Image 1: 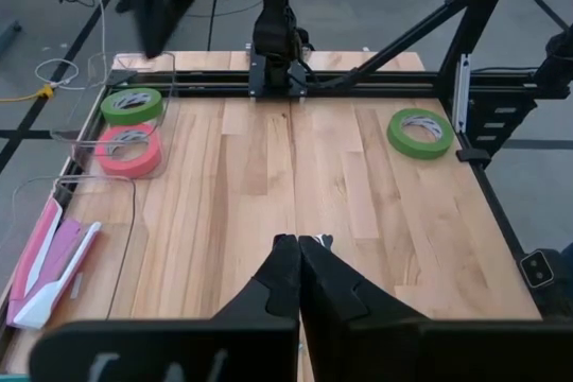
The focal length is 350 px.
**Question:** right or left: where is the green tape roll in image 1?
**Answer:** right

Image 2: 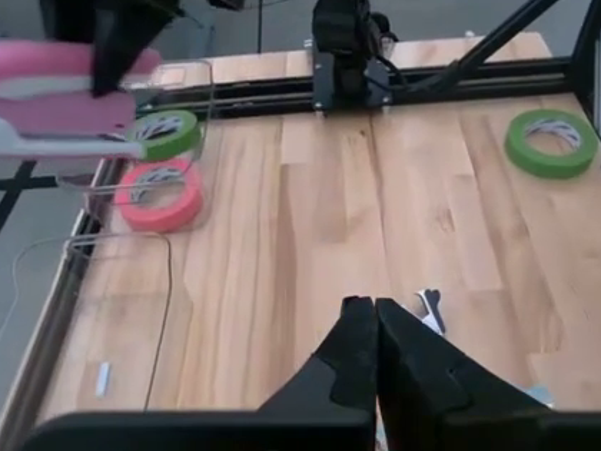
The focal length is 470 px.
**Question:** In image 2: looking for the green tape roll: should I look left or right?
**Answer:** right

